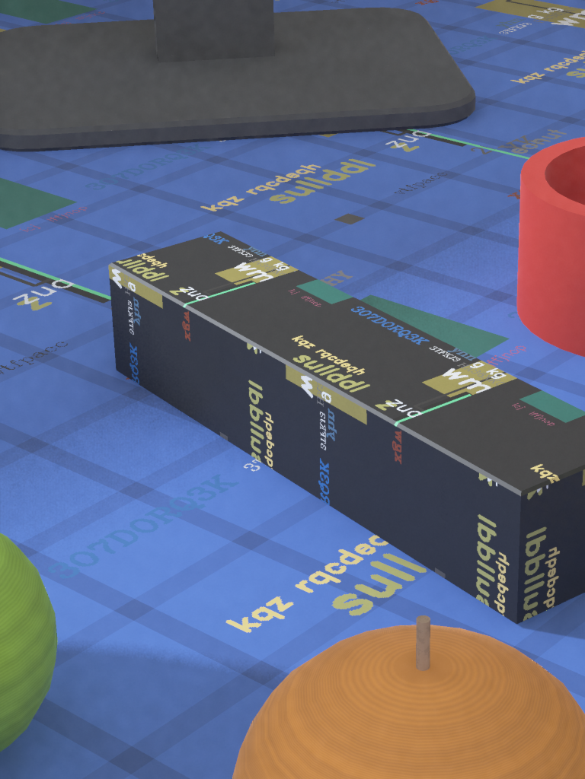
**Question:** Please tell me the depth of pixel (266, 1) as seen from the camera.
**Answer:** roughly 0.874 meters

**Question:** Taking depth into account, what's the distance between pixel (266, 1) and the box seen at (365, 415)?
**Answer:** roughly 0.424 meters

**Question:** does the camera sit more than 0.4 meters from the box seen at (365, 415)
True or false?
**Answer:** true

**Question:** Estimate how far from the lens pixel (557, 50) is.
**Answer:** roughly 0.918 meters

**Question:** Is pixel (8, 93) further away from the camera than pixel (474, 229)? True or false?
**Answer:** true

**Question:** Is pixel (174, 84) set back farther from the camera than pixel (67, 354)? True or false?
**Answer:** true

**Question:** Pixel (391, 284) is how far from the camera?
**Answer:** roughly 0.663 meters

